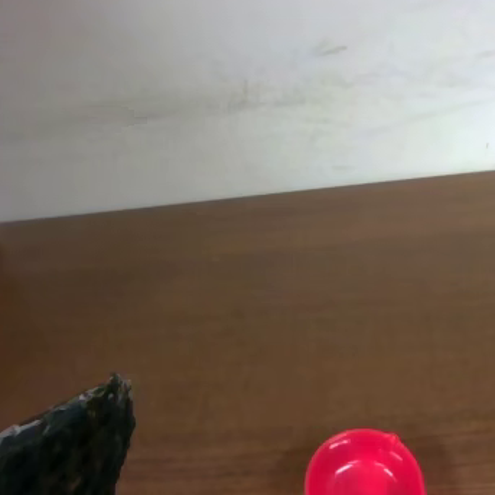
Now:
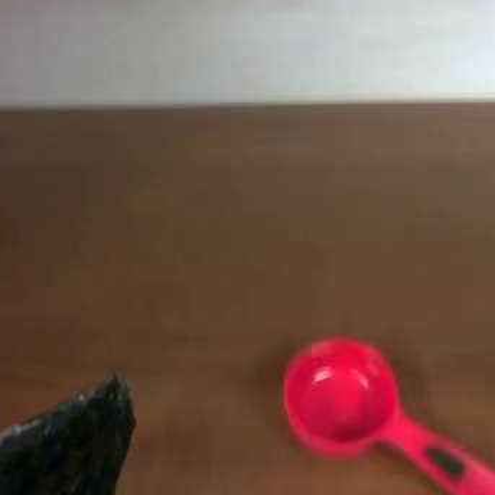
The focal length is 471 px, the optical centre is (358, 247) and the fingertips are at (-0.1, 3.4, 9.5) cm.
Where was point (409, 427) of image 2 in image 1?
out of view
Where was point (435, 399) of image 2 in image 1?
[462, 483]
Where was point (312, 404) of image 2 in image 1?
out of view
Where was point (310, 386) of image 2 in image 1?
[333, 479]
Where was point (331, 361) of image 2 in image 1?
[353, 452]
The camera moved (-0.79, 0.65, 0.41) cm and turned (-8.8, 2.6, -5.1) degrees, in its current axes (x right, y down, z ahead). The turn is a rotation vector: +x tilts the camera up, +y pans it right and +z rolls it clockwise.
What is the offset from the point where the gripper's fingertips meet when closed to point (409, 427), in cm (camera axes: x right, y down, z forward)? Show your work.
In image 1: out of view, so can't triangulate
Depth by eye: about 23.1 cm
Right of the camera = (x - centre x) * depth / focal length = (409 - 358) * 23.1 / 471 = 2.5 cm
Down from the camera = (y - centre y) * depth / focal length = (427 - 247) * 23.1 / 471 = 8.8 cm
From the fingertips = (right, down, depth) - fingertips = (2.5, 8.8, 23.1) - (-0.1, 3.4, 9.5) = (2.6, 5.4, 13.6) cm
If I closed now, would that point be between the fingertips? no
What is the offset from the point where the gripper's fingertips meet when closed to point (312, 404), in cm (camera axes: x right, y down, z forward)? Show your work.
In image 1: out of view, so can't triangulate
Depth by eye: about 25.3 cm
Right of the camera = (x - centre x) * depth / focal length = (312 - 358) * 25.3 / 471 = -2.5 cm
Down from the camera = (y - centre y) * depth / focal length = (404 - 247) * 25.3 / 471 = 8.4 cm
From the fingertips = (right, down, depth) - fingertips = (-2.5, 8.4, 25.3) - (-0.1, 3.4, 9.5) = (-2.4, 5.0, 15.8) cm
If I closed now, would that point be between the fingertips? no
